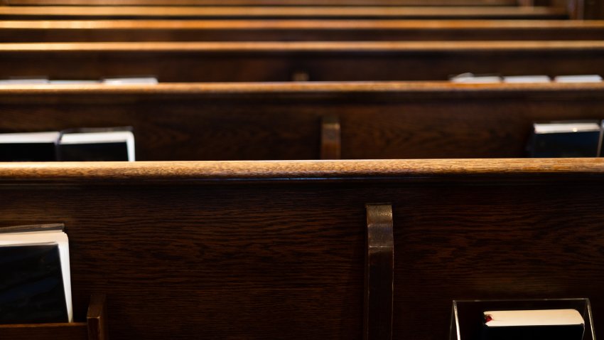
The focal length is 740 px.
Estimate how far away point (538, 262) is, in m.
1.133
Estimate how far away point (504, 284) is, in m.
1.139
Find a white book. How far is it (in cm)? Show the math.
Pixel: (533, 318)
Endpoints: (484, 319), (582, 317)
Size in the image = sqrt((582 - 484)^2 + (319 - 317)^2) = 98 px
Real size ≈ 14.8 cm
Depth = focal length * real size / size in the image = 740 * 14.8 / 98 = 111.8 cm
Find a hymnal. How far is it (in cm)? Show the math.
Pixel: (96, 145)
Endpoints: (59, 146), (133, 144)
Size in the image = sqrt((133 - 59)^2 + (146 - 144)^2) = 74 px
Real size ≈ 14.2 cm
Depth = focal length * real size / size in the image = 740 * 14.2 / 74 = 142.0 cm
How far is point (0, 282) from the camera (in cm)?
108.8
